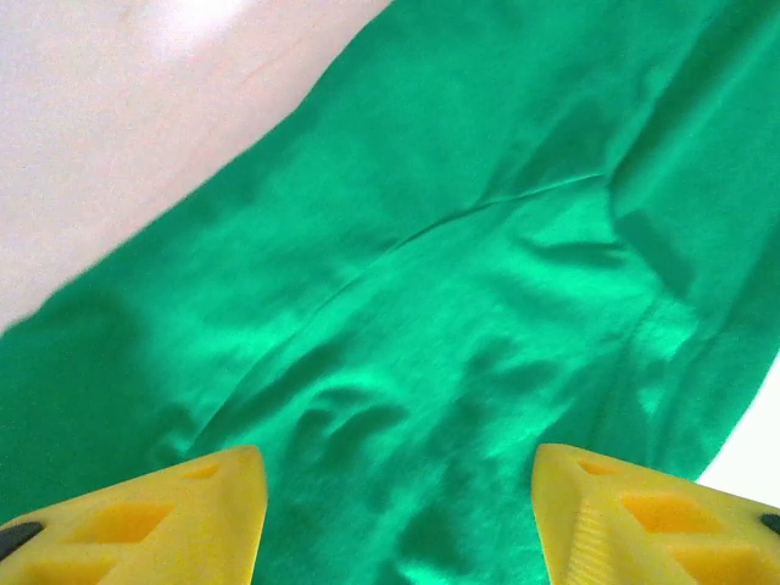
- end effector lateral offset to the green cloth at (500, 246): Right 3.9 centimetres.
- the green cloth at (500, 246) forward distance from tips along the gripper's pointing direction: 10.1 centimetres.
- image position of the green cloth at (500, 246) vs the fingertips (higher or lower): Higher.
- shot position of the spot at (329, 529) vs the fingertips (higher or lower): Lower.
